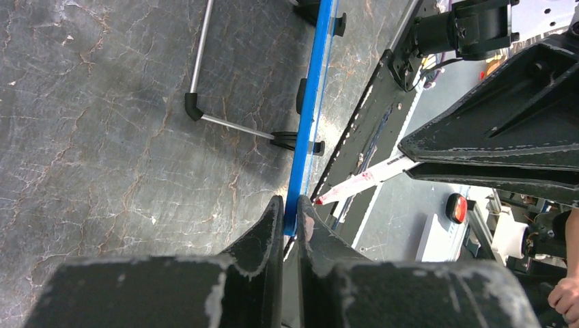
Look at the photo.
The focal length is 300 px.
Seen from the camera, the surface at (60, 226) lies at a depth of 214mm.
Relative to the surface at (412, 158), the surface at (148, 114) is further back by 101mm.
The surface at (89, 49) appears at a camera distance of 215mm.
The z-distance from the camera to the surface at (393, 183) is 519mm.
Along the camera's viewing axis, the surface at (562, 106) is 130mm out.
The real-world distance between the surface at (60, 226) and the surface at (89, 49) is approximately 131mm.
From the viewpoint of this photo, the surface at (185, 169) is 272mm away.
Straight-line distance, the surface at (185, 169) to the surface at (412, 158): 203mm.
